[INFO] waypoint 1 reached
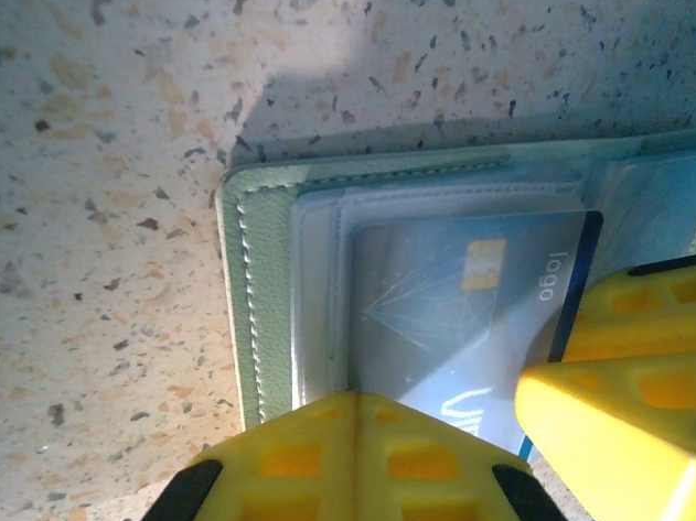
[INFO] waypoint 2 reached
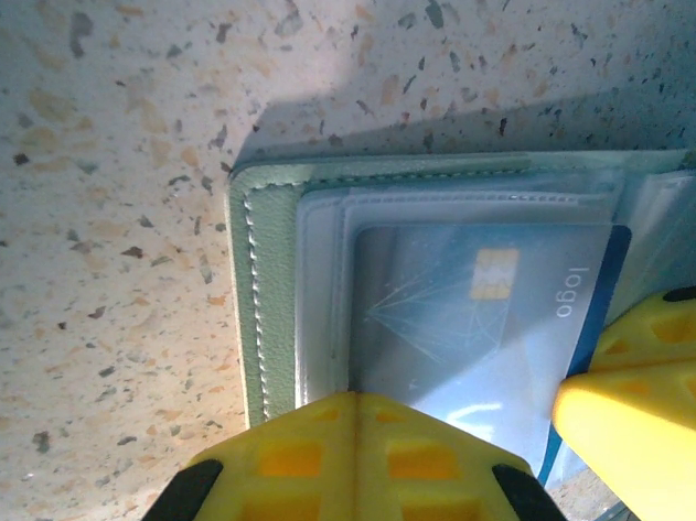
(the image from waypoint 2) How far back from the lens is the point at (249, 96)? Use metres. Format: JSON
{"estimate_m": 0.064}
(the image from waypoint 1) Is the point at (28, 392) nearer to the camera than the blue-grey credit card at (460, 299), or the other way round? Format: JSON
{"estimate": "point at (28, 392)"}
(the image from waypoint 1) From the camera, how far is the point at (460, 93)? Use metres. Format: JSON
{"estimate_m": 0.084}
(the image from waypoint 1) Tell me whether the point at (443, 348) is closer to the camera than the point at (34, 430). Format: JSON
{"estimate": false}
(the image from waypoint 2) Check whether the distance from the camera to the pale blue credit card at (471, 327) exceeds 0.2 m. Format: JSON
{"estimate": false}
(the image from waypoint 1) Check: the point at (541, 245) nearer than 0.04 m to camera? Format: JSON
{"estimate": false}
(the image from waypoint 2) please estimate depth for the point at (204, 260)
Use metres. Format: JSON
{"estimate_m": 0.071}
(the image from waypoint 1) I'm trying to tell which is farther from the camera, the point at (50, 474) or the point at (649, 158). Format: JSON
{"estimate": "point at (649, 158)"}
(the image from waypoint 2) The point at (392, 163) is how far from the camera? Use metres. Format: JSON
{"estimate_m": 0.074}
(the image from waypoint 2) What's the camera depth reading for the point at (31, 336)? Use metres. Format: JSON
{"estimate_m": 0.062}
